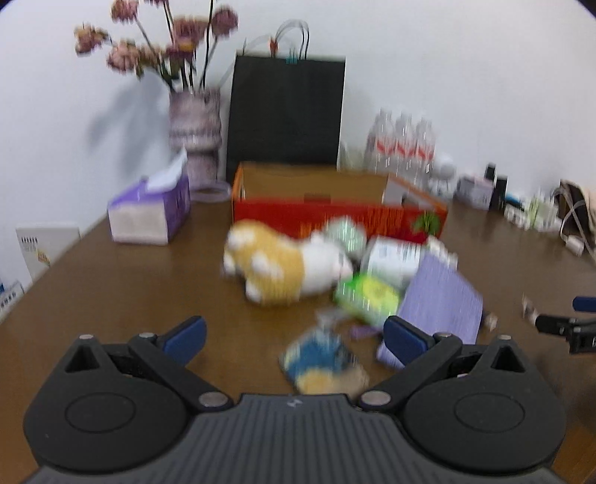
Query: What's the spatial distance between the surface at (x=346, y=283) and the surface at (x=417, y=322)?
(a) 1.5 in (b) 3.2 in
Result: b
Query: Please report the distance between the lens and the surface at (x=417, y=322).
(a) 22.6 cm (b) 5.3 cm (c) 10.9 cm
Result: a
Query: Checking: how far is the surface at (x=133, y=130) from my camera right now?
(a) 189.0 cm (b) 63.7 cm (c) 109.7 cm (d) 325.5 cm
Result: b
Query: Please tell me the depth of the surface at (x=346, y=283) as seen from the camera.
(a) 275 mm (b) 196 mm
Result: a
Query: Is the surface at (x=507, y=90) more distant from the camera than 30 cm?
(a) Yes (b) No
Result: a
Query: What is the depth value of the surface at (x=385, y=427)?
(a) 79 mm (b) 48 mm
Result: b
